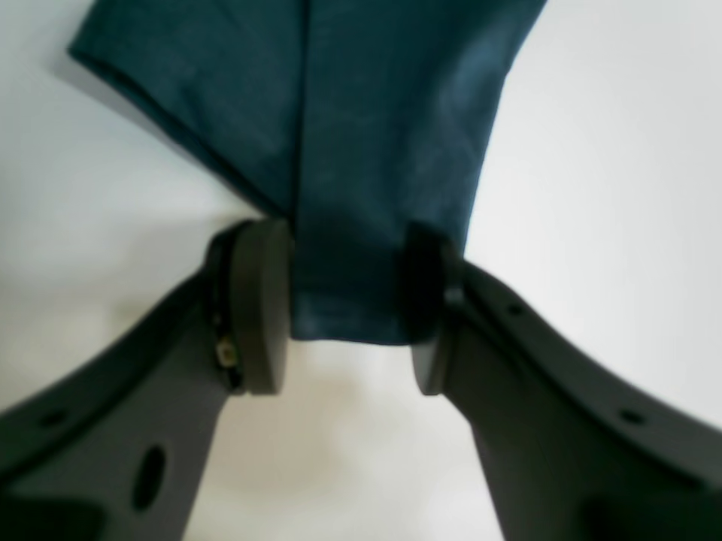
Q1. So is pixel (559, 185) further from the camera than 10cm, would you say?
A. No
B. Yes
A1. B

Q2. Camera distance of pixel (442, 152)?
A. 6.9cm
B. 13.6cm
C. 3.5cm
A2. B

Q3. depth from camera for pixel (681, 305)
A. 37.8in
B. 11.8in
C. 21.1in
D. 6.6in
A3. D

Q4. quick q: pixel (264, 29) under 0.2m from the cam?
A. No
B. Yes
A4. B

